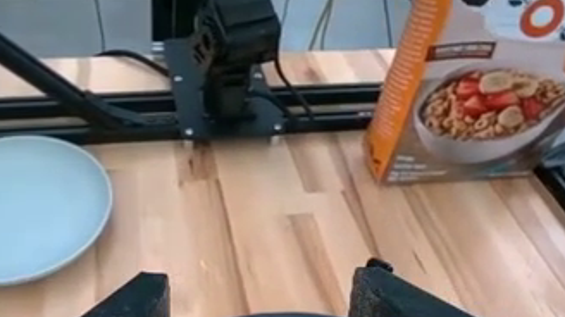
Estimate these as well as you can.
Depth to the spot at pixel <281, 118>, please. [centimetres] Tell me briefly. Measured from the camera, the spot at pixel <281, 118> is 68.1 cm away.
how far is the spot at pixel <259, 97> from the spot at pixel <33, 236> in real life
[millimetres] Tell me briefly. The distance from the spot at pixel <33, 236> to the spot at pixel <259, 97> is 316 mm.
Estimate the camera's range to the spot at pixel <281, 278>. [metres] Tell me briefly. The z-distance from the camera to the spot at pixel <281, 278> is 0.535 m.
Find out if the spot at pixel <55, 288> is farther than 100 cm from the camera no
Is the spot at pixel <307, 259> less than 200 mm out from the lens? no
